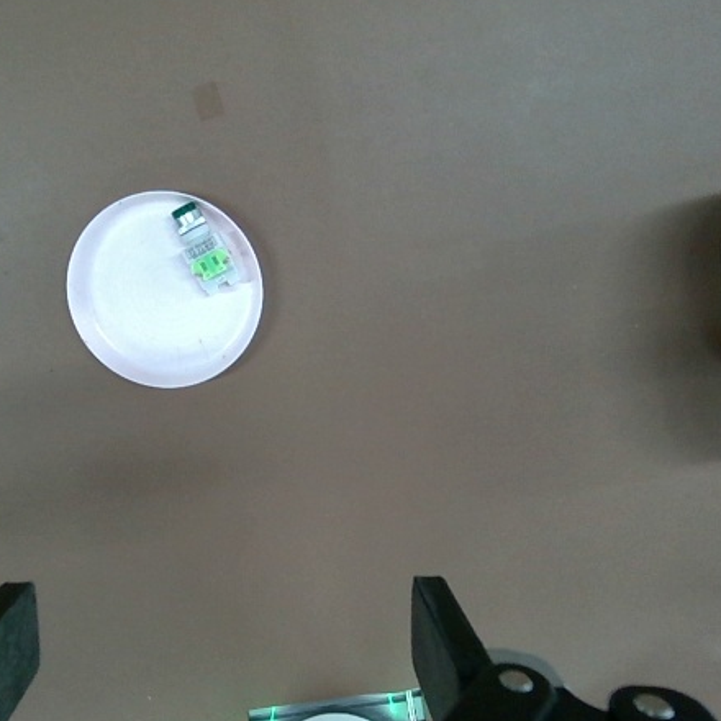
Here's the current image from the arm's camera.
the white plate at <141, 312> how wide
Use inches. Just the number.
Answer: 7.3
Let me know the depth of the white plate at <141, 312>. Use inches. Just the number.
Answer: 24.2
